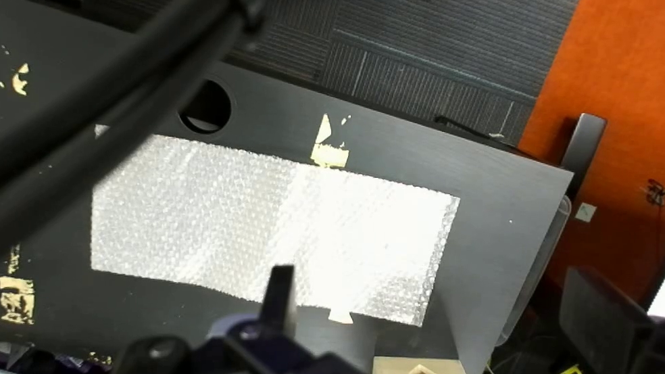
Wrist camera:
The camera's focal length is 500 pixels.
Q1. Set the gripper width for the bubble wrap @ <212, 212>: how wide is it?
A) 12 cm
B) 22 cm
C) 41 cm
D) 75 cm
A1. B

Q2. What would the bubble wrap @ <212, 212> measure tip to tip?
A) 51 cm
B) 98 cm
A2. A

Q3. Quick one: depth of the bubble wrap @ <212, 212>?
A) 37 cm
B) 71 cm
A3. B

